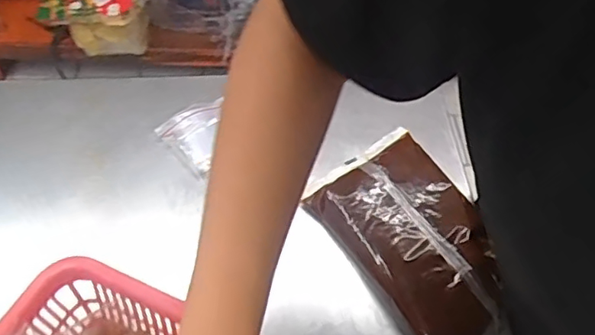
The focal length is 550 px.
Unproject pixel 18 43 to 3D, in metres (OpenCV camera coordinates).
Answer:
(-0.862, -0.382, 1.767)

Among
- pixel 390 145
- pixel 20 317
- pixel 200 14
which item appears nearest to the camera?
pixel 20 317

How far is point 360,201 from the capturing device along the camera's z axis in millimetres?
540

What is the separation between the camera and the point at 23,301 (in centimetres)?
40.0

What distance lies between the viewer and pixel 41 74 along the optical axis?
1.939m

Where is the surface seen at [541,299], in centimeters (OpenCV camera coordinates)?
(19.4, 10.4, 42.5)

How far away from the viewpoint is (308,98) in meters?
0.351

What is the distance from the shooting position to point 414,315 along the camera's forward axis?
48.8cm

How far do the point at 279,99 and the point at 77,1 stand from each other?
4.639ft

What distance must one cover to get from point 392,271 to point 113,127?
1.184 ft

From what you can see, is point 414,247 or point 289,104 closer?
point 289,104

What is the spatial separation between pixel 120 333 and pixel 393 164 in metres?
0.304

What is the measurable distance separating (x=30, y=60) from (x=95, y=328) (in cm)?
162.9

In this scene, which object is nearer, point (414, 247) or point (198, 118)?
point (414, 247)

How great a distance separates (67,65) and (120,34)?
0.348 metres

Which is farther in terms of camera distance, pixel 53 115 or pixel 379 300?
pixel 53 115

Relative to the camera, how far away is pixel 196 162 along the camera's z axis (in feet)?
1.928

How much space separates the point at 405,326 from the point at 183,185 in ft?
0.992

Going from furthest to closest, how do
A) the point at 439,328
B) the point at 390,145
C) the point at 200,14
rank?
the point at 200,14, the point at 390,145, the point at 439,328

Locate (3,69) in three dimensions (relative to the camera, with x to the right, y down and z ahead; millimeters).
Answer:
(-964, -317, 1867)

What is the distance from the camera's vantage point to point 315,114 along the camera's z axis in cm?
35.9

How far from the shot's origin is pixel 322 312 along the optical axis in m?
0.512

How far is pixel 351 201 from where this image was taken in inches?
21.33
